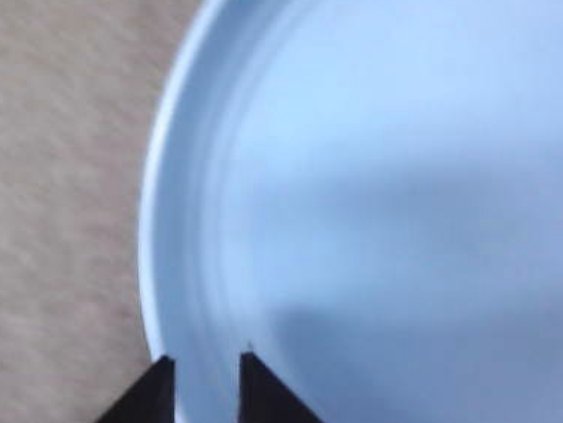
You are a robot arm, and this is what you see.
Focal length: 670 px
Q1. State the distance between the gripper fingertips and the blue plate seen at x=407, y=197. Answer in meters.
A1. Distance from the claw tips to the blue plate is estimated at 0.077m.

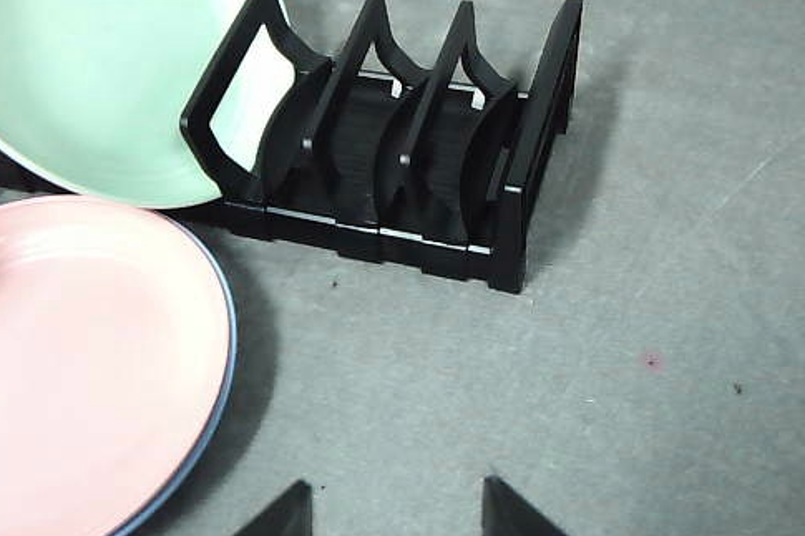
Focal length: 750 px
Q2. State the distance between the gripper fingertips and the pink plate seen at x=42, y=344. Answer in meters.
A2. Distance from the claw tips to the pink plate seen at x=42, y=344 is estimated at 0.311m.

